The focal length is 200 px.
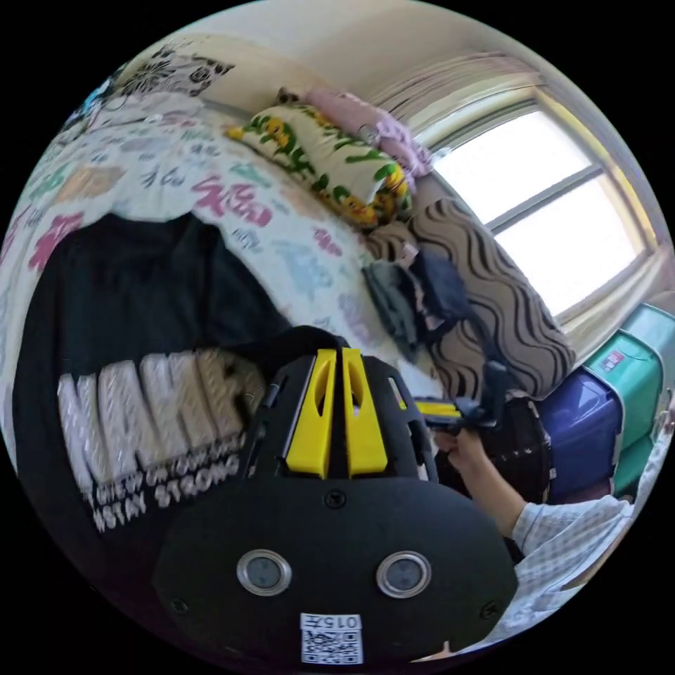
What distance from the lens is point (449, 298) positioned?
0.586m

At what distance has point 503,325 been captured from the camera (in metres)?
0.700

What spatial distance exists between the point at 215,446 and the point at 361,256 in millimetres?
820

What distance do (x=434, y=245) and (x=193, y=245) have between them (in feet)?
3.133

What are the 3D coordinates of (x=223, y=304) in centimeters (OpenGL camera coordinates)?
(-17.2, 5.9, -26.0)

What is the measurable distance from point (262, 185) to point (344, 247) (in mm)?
383

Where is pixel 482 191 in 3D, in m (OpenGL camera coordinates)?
(1.009, 1.075, -0.915)

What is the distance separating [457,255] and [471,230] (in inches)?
6.43

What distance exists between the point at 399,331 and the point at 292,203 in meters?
0.584

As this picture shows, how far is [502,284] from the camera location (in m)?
0.685

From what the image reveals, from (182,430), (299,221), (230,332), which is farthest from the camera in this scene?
(299,221)

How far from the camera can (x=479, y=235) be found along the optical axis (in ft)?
2.347

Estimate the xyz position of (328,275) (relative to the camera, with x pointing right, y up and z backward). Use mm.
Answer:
(-32, 190, -533)

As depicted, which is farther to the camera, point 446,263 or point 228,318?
point 446,263

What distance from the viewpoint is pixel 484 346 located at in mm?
769

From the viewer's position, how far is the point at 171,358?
19.3 centimetres

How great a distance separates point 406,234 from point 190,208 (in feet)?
2.985

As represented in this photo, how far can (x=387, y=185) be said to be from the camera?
2.356ft

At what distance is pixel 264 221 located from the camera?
430 millimetres

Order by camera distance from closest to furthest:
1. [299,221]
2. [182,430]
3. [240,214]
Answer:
[182,430] → [240,214] → [299,221]

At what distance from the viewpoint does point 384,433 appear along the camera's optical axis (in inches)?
2.81

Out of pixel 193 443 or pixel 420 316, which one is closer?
pixel 193 443

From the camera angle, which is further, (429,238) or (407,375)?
(429,238)
